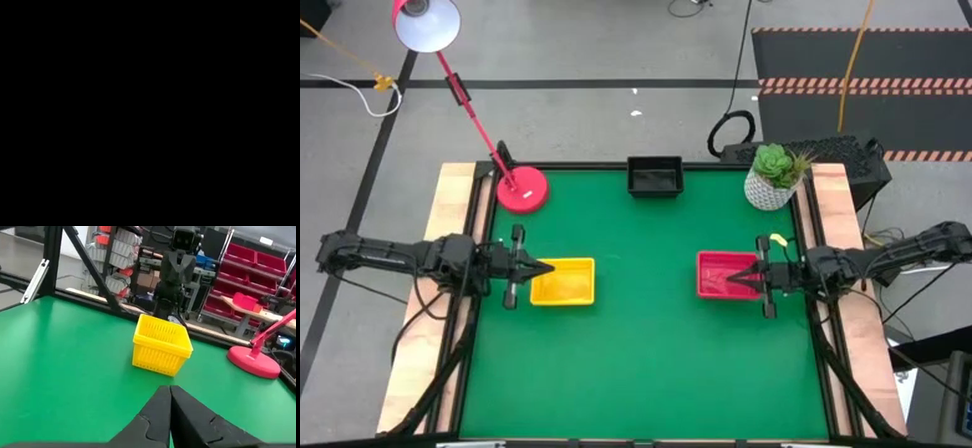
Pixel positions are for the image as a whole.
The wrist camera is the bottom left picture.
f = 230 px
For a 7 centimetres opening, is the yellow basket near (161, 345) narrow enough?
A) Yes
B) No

B

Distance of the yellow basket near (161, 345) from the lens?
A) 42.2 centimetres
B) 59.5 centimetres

A

